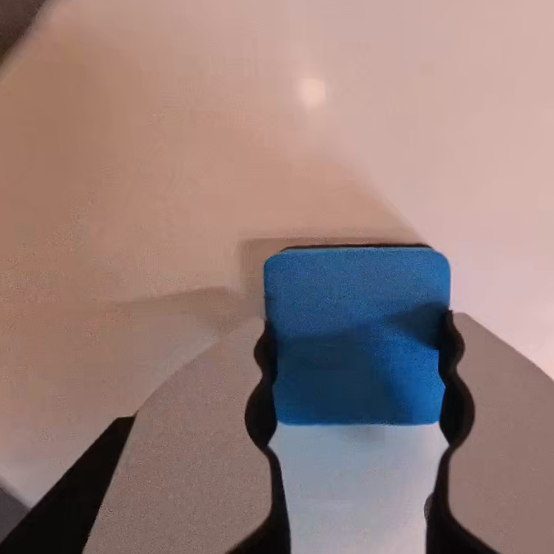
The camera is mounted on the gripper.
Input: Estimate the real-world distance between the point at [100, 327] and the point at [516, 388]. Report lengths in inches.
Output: 5.2
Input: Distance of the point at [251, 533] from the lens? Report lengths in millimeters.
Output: 67
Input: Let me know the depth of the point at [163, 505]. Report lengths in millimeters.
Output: 74
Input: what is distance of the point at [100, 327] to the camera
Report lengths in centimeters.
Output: 17.1
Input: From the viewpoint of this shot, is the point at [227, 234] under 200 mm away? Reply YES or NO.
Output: YES
